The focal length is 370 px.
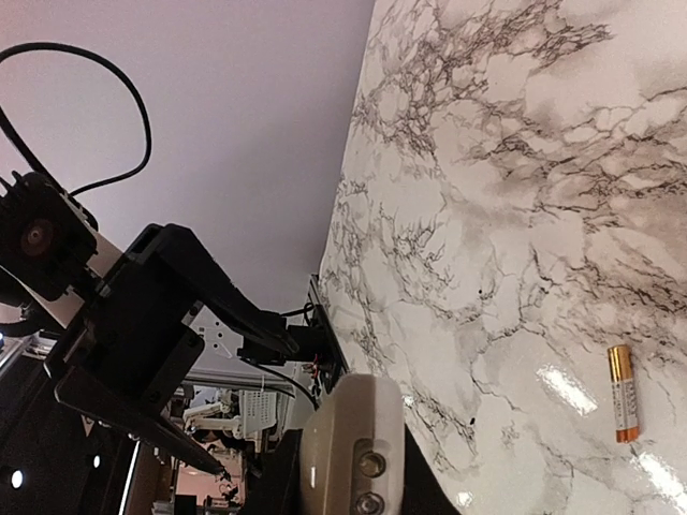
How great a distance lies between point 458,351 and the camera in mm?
259

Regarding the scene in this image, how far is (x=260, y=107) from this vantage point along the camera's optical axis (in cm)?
67.5

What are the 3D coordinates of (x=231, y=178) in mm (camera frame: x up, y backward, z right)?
(151, -702, -205)

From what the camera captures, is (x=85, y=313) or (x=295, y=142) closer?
(x=85, y=313)

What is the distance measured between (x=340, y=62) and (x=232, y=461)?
3679mm

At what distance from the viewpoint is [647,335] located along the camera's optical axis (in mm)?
116

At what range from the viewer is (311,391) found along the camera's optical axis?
0.663 meters

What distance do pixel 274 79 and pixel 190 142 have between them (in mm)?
204

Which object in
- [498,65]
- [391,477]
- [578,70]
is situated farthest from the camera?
[498,65]

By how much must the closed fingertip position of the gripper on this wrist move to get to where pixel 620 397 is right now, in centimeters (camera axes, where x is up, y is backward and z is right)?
(-0.9, -2.2, 11.9)

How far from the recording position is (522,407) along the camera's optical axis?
0.605 ft

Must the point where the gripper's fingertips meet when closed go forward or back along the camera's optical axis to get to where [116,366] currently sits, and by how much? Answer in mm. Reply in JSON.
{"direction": "forward", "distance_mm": 65}

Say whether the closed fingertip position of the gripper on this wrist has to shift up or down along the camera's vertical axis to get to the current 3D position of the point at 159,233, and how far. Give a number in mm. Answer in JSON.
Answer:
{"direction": "up", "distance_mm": 62}

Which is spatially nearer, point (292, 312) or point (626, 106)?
point (626, 106)

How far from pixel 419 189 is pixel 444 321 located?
0.460 feet

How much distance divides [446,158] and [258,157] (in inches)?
18.73

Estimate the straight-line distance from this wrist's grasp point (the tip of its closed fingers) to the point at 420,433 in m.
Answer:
0.232

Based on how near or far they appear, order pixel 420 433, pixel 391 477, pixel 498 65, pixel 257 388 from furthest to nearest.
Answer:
pixel 257 388
pixel 420 433
pixel 498 65
pixel 391 477

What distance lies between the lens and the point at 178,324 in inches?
7.47

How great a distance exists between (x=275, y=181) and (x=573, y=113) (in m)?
0.613

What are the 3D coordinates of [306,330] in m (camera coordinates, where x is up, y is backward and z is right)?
(-0.128, -0.612, -0.048)

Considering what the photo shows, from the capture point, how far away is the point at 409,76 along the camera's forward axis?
40.5 centimetres

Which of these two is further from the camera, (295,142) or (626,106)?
(295,142)

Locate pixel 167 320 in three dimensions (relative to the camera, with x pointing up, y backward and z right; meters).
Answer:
(-0.035, -0.181, -0.089)

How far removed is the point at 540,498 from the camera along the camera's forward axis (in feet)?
0.494

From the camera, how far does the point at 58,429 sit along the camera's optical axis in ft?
9.327

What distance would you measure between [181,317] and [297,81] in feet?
2.012
